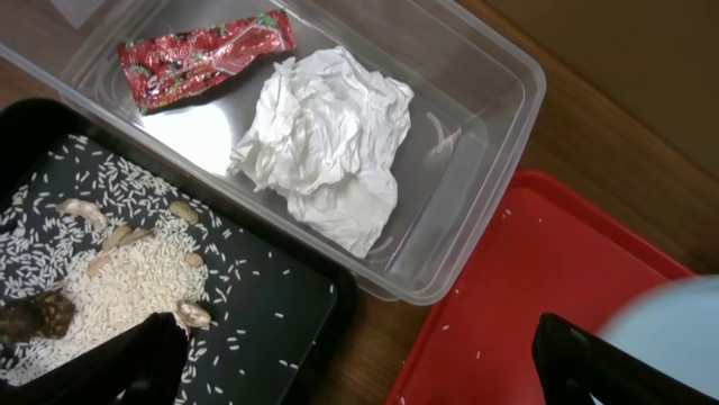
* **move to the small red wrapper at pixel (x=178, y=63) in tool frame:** 14.5cm left / 4.5cm up / 23.7cm forward
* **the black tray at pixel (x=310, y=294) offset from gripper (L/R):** 3.9cm left
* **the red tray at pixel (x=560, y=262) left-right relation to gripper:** right
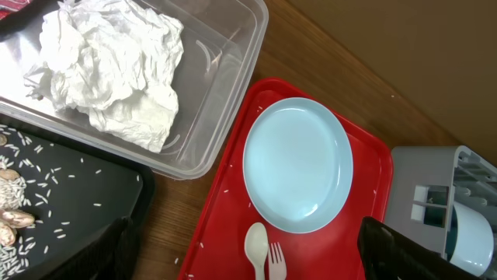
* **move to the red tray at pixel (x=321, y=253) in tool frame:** 10.7cm right / 23.8cm down / 18.8cm forward
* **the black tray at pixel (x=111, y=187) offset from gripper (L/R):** 14.4cm left
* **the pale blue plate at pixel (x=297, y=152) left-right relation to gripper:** right
